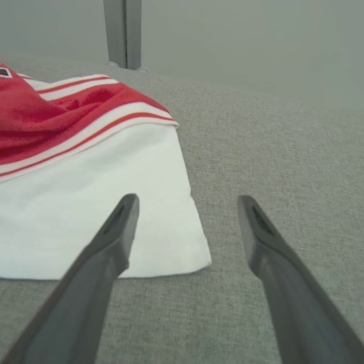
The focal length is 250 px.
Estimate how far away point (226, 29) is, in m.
0.498
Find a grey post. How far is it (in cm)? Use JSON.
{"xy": [122, 32], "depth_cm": 52.9}
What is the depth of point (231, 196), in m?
0.169
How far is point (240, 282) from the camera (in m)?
0.130
